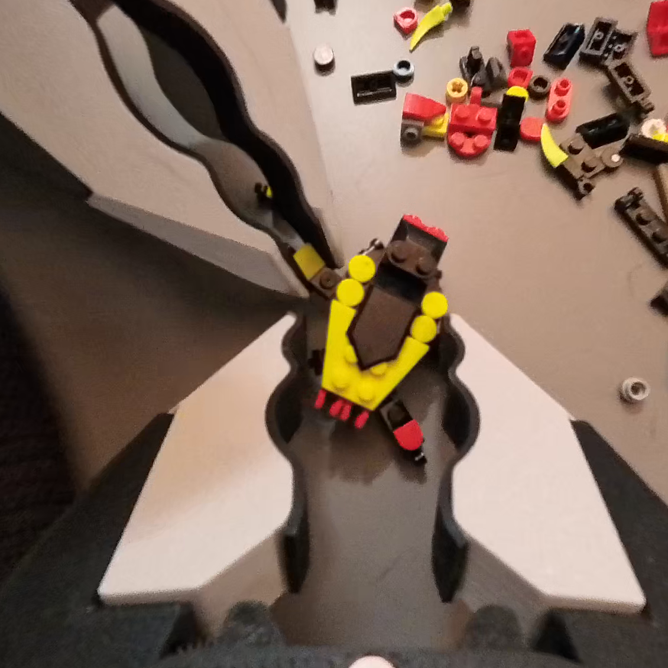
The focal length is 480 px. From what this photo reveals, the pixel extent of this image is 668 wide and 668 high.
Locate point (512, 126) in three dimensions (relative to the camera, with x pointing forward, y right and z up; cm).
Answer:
(16.5, 6.3, 7.2)

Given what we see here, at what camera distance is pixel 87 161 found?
10.7 cm

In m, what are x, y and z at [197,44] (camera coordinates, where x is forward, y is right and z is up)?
(0.116, -0.030, 0.066)

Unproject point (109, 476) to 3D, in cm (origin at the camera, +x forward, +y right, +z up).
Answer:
(8.1, -3.6, -2.4)

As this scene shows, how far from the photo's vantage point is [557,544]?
0.212ft

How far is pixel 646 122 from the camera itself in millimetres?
163

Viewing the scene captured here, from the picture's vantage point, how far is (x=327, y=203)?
13.7 cm

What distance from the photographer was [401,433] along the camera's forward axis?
145 millimetres

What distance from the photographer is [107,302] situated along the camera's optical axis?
0.574 feet

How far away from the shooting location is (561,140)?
169mm

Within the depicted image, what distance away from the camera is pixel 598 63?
0.564 ft

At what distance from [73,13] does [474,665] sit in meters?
0.13

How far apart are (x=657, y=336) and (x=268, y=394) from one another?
132mm

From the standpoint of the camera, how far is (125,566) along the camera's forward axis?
0.219 ft
